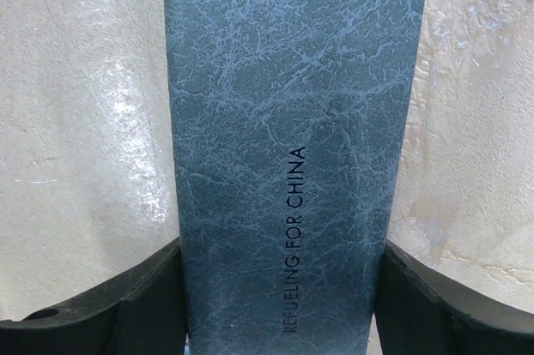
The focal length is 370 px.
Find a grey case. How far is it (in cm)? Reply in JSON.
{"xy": [294, 55], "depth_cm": 9.5}
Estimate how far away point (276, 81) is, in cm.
9.7
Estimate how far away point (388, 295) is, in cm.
11.4
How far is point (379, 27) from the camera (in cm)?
9.4
